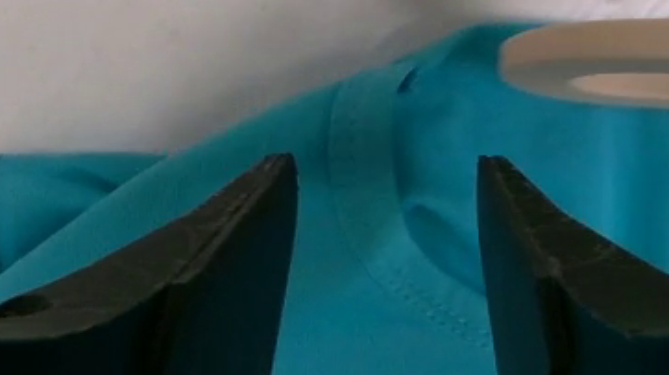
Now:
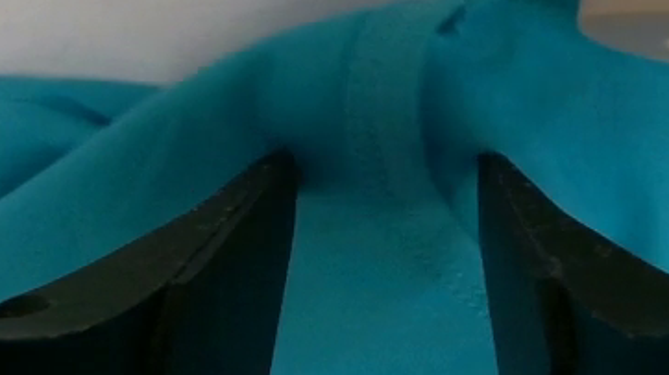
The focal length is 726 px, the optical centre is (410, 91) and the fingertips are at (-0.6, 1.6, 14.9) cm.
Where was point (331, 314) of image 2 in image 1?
[315, 338]
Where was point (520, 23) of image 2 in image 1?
[457, 78]
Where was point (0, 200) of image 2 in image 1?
[21, 259]
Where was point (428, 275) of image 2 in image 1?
[400, 299]
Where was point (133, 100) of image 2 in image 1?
[138, 168]
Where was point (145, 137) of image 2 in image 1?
[148, 198]
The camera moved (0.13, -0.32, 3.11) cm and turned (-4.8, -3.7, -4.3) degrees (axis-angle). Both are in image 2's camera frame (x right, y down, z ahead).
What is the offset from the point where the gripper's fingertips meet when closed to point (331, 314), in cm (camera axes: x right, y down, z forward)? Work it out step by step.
Same point in image 1: (315, 338)
Lens distortion: small
Corrected for the turn = (315, 338) rotated by (4.8, 3.7, 4.3) degrees = (349, 265)
Shift in y = 265 - 314 = -49 px
Pixels from centre = 265 - 91 = 174 px
Depth = (focal length * move down - pixels from centre * move ahead) / shift = (726 * (-0.32) - 174 * 3.11) / (-49) = (-232.32 - 541.14) / (-49) = -773.46 / (-49) = 15.8 cm
Right of the camera = (x - centre x) * depth / focal length = (331 - 410) * 15.8 / 726 = -1.7 cm
Down from the camera = (y - centre y) * depth / focal length = (314 - 91) * 15.8 / 726 = 4.9 cm
Offset = (right, down, depth) - fingertips = (-1.7, 4.9, 15.8) - (-0.6, 1.6, 14.9) = (-1.1, 3.3, 0.9) cm
Is that point where the fingertips would close? no
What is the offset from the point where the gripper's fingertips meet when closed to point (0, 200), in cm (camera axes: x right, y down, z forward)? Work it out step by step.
Same point in image 1: (21, 259)
Lens distortion: small
Corrected for the turn = (21, 259) rotated by (4.8, 3.7, 4.3) degrees = (76, 165)
Shift in x = 76 - 0 = 76 px
Pixels from centre = 76 - 410 = -334 px
Depth = (focal length * move right - pixels from centre * move ahead) / shift = (726 * 0.13 - (-334) * 3.11) / 76 = (94.38 - (-1038.74)) / 76 = 1133.12 / 76 = 14.9 cm
Right of the camera = (x - centre x) * depth / focal length = (0 - 410) * 14.9 / 726 = -8.4 cm
Down from the camera = (y - centre y) * depth / focal length = (200 - 91) * 14.9 / 726 = 2.2 cm
Offset = (right, down, depth) - fingertips = (-8.4, 2.2, 14.9) - (-0.6, 1.6, 14.9) = (-7.8, 0.6, 0.0) cm
Is that point where the fingertips would close? no
